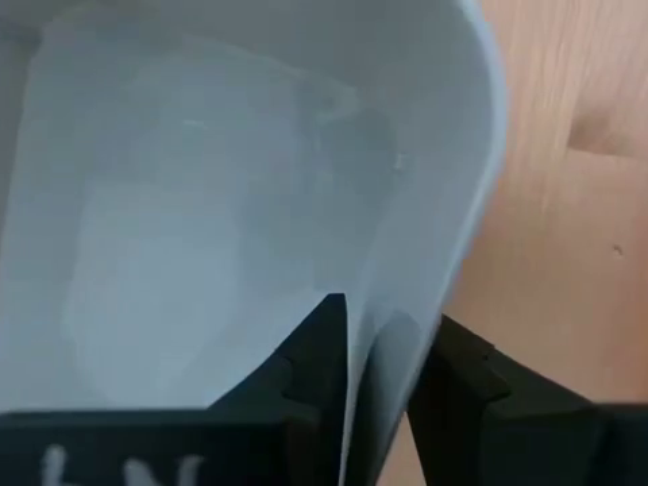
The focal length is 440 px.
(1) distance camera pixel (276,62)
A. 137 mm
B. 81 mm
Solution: A
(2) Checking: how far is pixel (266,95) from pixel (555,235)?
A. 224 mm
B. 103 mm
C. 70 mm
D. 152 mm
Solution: B
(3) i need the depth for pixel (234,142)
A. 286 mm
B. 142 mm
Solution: B
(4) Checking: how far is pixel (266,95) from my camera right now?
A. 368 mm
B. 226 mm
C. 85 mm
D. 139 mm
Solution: D
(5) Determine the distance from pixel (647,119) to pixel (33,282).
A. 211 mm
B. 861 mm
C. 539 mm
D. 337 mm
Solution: A
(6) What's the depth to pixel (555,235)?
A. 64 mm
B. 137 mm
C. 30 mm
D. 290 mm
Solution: B
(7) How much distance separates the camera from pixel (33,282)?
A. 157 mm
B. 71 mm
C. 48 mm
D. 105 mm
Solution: A
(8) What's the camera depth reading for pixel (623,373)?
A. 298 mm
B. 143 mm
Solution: B
